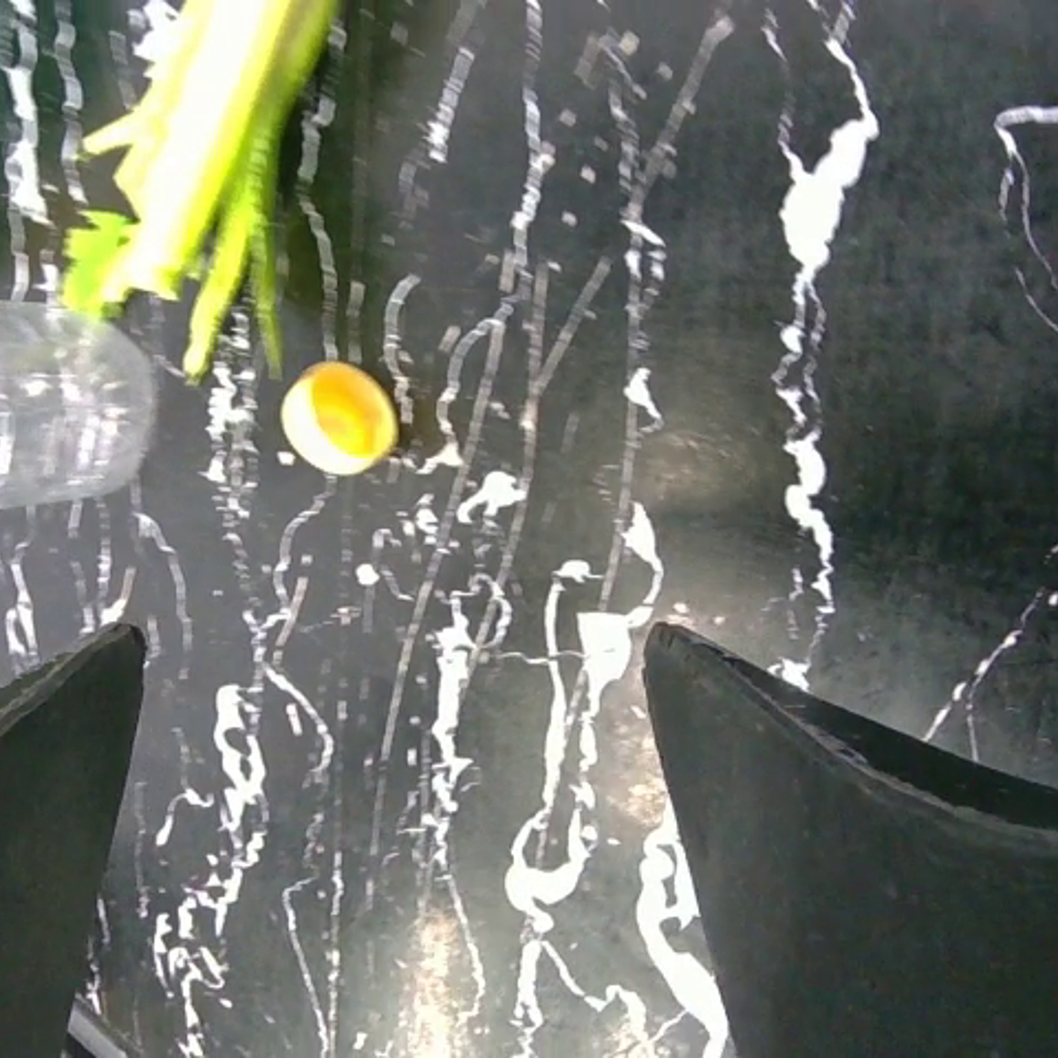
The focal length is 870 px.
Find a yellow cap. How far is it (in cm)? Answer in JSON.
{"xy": [338, 413], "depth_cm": 23.6}
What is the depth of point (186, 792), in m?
0.347
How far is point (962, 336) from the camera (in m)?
0.159
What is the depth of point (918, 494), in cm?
16.8
